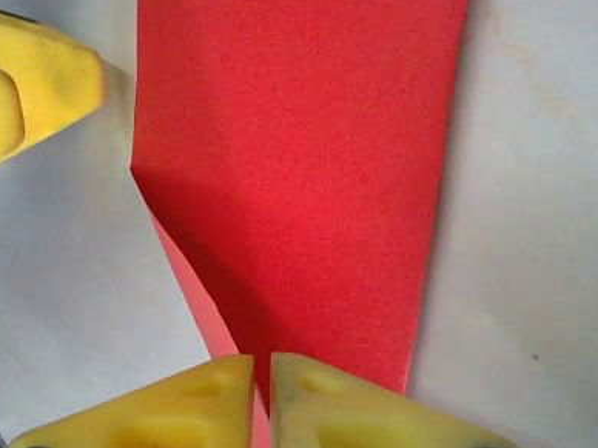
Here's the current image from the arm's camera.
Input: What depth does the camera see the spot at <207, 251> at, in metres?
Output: approx. 0.155 metres
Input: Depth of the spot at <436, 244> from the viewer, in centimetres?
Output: approx. 11.1 centimetres
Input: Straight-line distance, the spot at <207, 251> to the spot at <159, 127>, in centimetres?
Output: approx. 3.6 centimetres
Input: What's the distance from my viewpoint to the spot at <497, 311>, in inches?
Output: approx. 4.2 inches
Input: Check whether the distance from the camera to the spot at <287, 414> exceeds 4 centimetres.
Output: yes
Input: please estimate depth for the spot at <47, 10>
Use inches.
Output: approx. 7.7 inches
